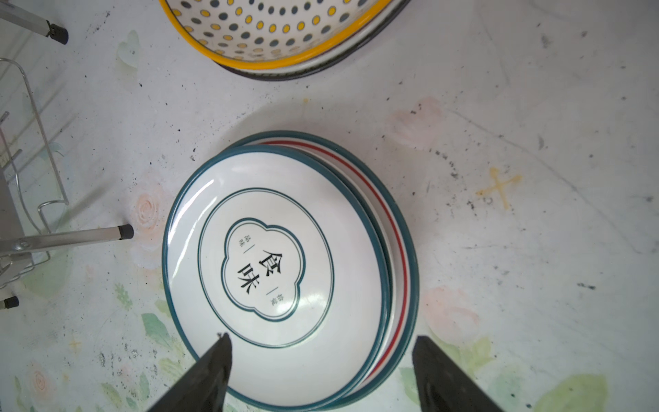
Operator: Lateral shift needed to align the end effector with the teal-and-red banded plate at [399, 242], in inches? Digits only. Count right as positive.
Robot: +1.9
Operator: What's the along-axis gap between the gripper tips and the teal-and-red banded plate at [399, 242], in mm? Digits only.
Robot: 57
